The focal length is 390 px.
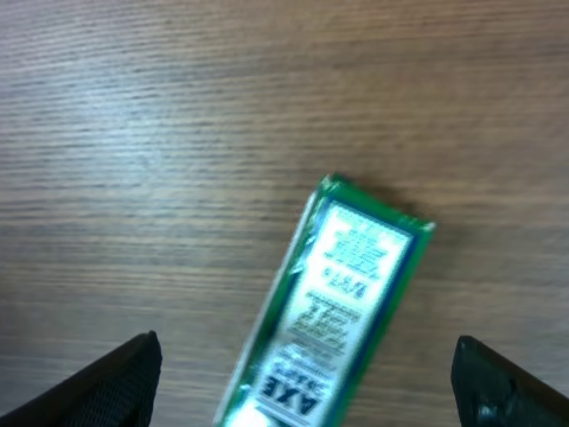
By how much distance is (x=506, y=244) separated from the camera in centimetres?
11.9

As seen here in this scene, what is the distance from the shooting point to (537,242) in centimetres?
11.6

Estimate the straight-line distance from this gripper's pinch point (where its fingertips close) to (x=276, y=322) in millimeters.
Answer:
23

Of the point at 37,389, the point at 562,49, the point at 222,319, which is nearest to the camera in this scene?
the point at 562,49

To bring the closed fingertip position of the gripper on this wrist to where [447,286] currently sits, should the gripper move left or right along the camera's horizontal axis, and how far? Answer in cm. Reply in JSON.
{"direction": "right", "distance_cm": 4.9}

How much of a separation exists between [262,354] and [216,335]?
31 millimetres

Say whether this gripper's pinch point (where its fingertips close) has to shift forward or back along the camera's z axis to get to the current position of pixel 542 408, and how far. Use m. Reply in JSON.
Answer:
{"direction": "back", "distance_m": 0.037}

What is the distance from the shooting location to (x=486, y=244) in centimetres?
12.0

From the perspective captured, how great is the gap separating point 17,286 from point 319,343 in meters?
0.131

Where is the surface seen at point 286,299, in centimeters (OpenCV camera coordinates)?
(0.1, 2.6, 11.5)

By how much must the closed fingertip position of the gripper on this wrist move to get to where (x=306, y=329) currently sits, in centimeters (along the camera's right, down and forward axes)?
(0.2, 0.0, 2.0)

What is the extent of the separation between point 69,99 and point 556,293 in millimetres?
187

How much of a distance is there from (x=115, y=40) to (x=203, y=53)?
0.036m

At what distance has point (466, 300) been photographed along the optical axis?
12.3 cm

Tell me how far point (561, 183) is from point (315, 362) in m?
0.093

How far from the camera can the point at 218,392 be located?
145 mm

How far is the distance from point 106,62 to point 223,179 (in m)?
0.064

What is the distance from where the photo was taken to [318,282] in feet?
0.368

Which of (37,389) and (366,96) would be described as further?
(37,389)

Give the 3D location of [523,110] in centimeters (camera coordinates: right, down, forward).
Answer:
(7.5, -3.2, 11.5)

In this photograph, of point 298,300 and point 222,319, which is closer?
point 298,300

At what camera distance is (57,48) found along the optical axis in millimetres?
153

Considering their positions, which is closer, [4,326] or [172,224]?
[172,224]

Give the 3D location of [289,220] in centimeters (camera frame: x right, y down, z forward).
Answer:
(0.2, 0.2, 13.5)

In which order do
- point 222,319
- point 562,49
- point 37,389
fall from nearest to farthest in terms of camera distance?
point 562,49, point 222,319, point 37,389

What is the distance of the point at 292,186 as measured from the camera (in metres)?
0.134

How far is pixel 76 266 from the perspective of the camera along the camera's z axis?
0.513ft
